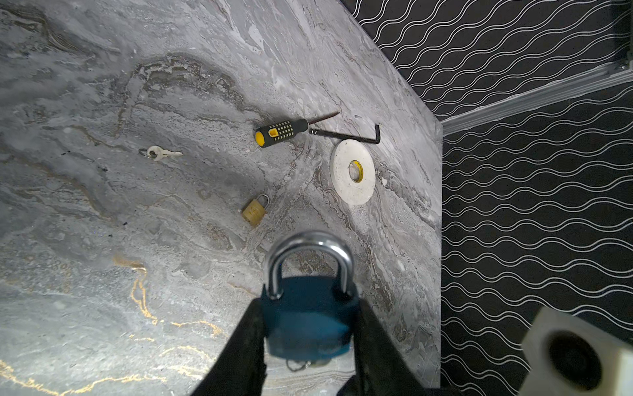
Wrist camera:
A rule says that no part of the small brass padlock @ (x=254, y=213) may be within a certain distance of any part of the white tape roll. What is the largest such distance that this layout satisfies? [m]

0.136 m.

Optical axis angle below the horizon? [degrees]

50°.

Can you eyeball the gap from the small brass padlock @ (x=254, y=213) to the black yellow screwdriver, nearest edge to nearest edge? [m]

0.059 m.

